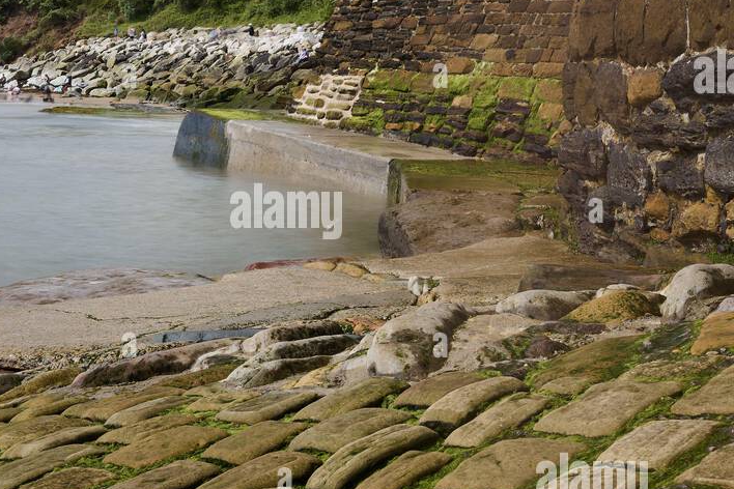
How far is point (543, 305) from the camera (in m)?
4.59
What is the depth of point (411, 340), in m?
3.99
